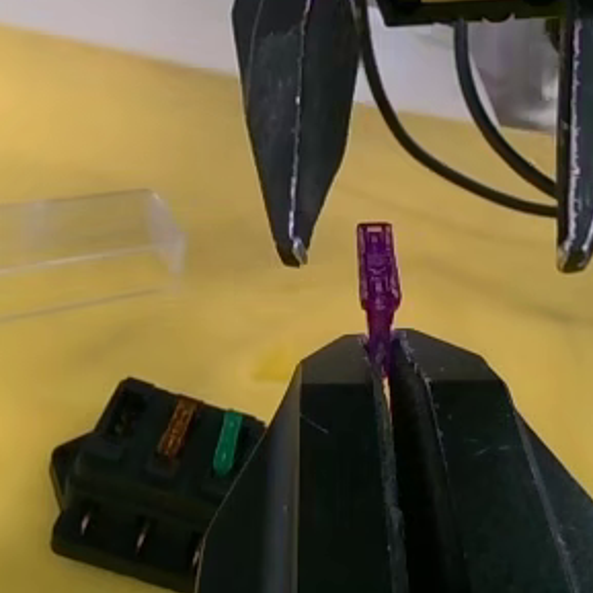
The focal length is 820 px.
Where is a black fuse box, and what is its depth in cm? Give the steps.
Location: (142, 483)
Edge pixels: (116, 571), (173, 395)
Size in the image = √((173 - 116)² + (571 - 395)²) = 185 px
Real size ≈ 4.8 cm
Depth = focal length × real size / size in the image = 820 × 4.8 / 185 = 21.3 cm
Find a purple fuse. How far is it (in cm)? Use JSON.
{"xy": [378, 278], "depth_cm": 10.2}
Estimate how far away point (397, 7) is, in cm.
15.6
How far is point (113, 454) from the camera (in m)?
0.20
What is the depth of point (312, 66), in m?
0.12
